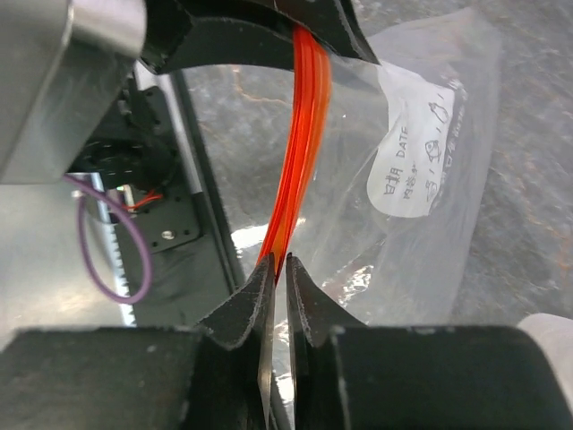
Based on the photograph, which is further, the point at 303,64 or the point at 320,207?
the point at 320,207

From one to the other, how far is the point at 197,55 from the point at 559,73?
1.337 ft

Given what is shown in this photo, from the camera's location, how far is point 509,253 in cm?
33.6

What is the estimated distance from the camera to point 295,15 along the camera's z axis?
4.44 inches

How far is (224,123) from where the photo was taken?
412 millimetres

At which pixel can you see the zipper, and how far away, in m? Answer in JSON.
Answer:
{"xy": [300, 134], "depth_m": 0.128}

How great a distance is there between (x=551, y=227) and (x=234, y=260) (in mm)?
319

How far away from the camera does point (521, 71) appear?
361 mm

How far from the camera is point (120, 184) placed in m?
0.336

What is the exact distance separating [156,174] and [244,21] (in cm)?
29.2

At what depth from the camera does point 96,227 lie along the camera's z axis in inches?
16.52

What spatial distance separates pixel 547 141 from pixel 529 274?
134 mm

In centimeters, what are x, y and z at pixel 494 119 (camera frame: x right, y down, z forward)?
(21.7, -9.9, 35.8)

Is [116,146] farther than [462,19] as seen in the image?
No

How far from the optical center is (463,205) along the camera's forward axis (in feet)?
1.152

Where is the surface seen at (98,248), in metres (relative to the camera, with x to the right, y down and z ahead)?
(-0.222, 0.039, 0.415)

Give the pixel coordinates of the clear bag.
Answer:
[421,225]

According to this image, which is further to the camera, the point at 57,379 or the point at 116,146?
the point at 116,146

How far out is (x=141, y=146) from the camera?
11.99 inches
